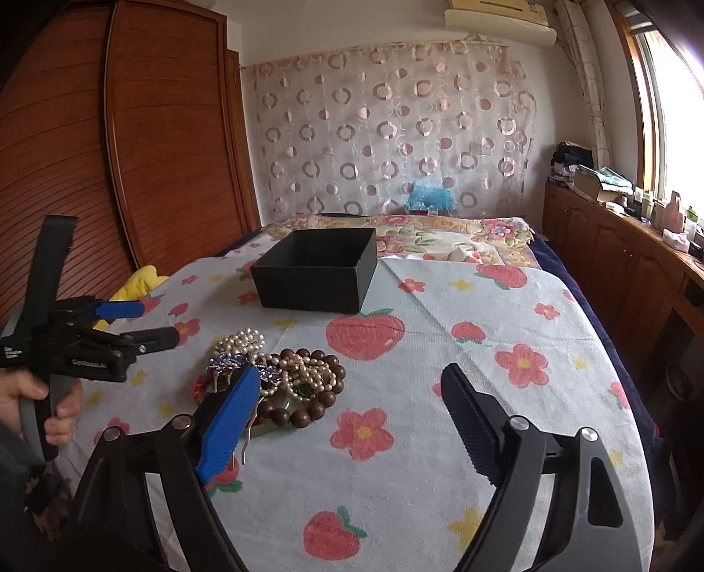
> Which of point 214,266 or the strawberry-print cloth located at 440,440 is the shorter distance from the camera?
I'd say the strawberry-print cloth located at 440,440.
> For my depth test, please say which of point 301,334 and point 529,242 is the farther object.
Point 529,242 is farther.
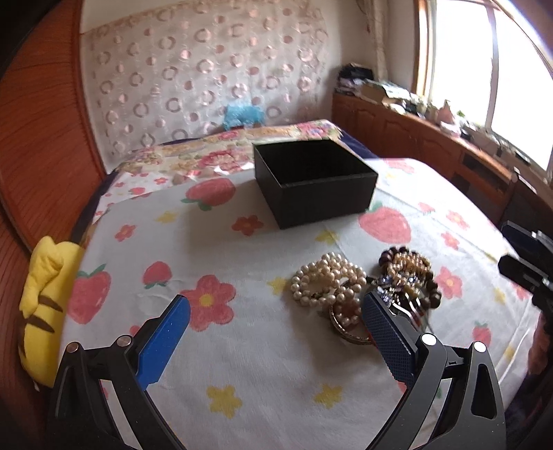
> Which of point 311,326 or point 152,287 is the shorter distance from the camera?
I'd say point 311,326.
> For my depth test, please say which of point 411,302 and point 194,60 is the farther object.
Point 194,60 is farther.
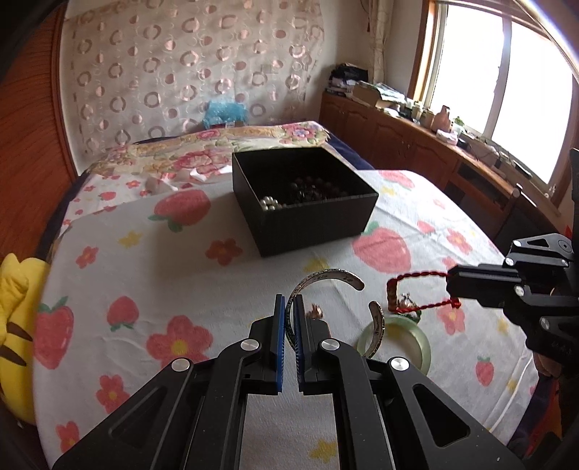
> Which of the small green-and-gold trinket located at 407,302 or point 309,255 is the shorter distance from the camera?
I'd say the small green-and-gold trinket located at 407,302.
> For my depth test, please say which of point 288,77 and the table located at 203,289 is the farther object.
Point 288,77 is farther.
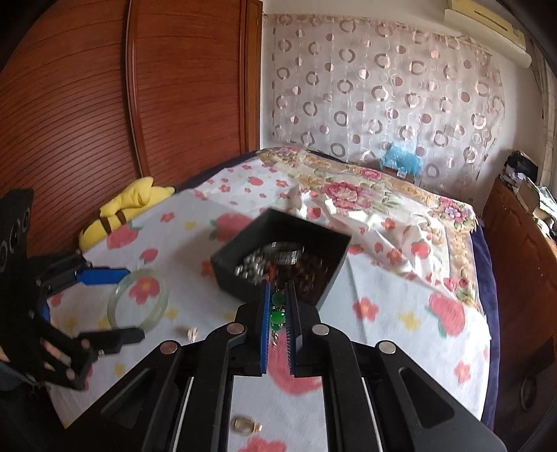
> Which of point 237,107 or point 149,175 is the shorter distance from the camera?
I'd say point 149,175.
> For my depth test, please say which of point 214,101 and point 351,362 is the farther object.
Point 214,101 is farther.
